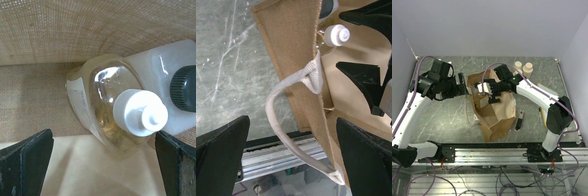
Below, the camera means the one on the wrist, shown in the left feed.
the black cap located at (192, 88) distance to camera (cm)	13.3
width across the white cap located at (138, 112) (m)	0.035
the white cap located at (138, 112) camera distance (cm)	11.3
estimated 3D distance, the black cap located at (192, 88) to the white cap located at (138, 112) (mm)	50
